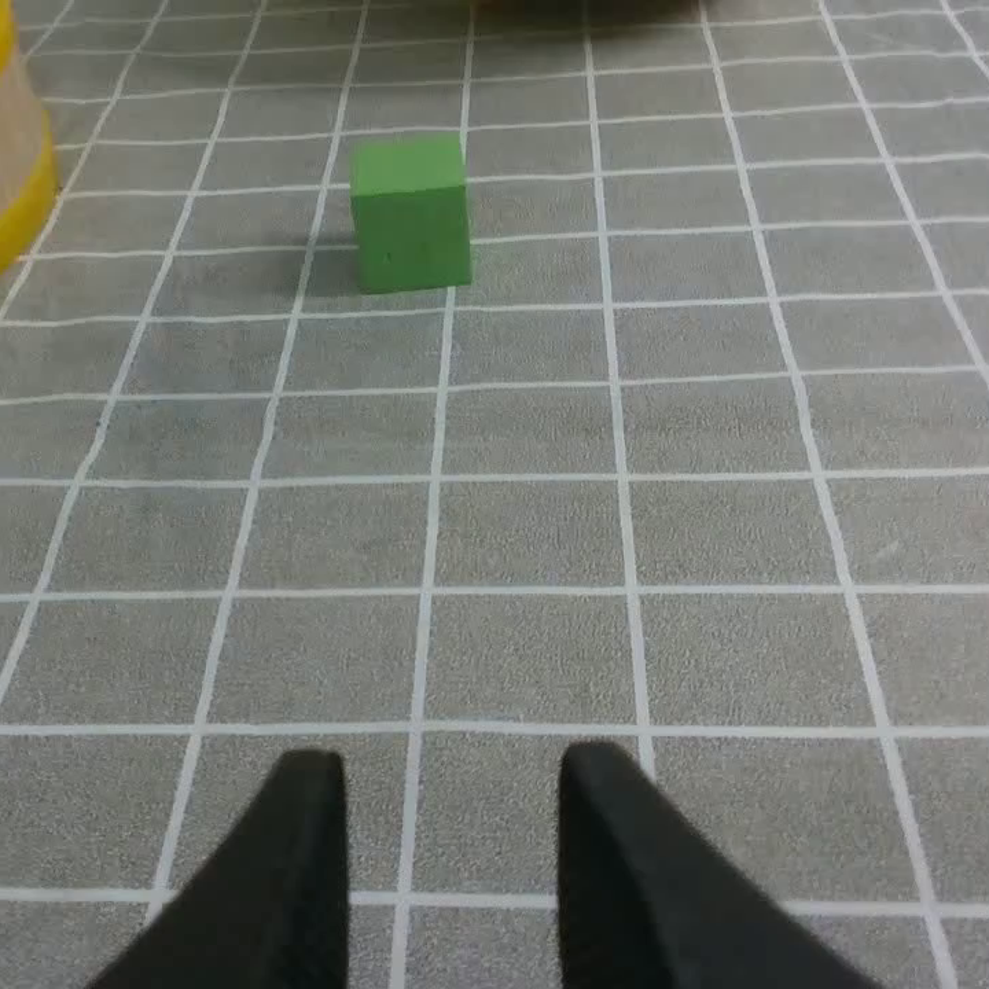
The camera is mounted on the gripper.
How wide do my fingers need to spread to hold the small green cube located at x=412, y=212? Tell me briefly. Answer: About 34 mm, judging by the image.
Compute the depth of the small green cube located at x=412, y=212 in camera coordinates. Tell me briefly. Answer: That's 373 mm.
